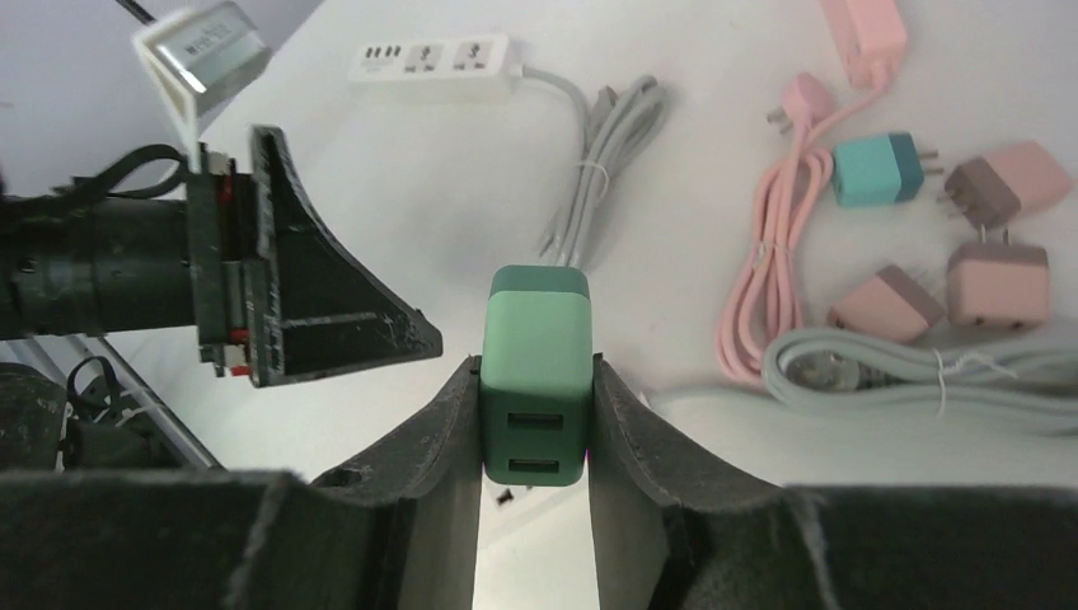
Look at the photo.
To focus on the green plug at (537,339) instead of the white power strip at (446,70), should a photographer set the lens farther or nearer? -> nearer
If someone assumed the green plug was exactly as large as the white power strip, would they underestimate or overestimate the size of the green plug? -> overestimate
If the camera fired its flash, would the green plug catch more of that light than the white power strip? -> yes
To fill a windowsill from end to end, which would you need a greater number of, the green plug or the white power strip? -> the green plug
